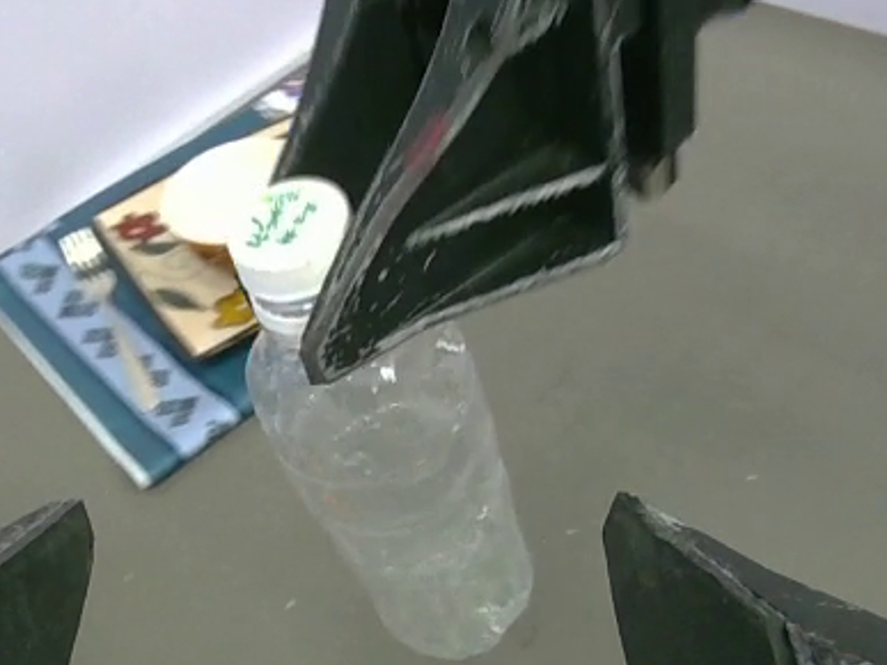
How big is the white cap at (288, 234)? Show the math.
True span ≈ 3.3 cm
Opposite edges: (254, 310), (314, 179)
Span in pixels = √((314 − 254)² + (310 − 179)²) = 144 px
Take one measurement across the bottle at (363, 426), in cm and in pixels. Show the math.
True span ≈ 6.0 cm
Opposite edges: (286, 468), (476, 367)
Span in pixels = √((476 − 286)² + (468 − 367)²) = 215 px
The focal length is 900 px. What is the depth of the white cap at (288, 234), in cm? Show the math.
Distance = focal length × true span ÷ span in pixels = 900 × 3.3 ÷ 144 = 20.6 cm
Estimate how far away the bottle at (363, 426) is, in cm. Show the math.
Distance = focal length × true span ÷ span in pixels = 900 × 6.0 ÷ 215 = 25.1 cm
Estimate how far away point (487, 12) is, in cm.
17.0
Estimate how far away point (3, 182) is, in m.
0.76
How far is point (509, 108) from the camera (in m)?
0.19
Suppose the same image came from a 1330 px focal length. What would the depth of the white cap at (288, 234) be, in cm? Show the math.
Distance = focal length × true span ÷ span in pixels = 1330 × 3.3 ÷ 144 = 30.5 cm
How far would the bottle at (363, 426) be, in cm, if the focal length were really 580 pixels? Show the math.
Distance = focal length × true span ÷ span in pixels = 580 × 6.0 ÷ 215 = 16.2 cm
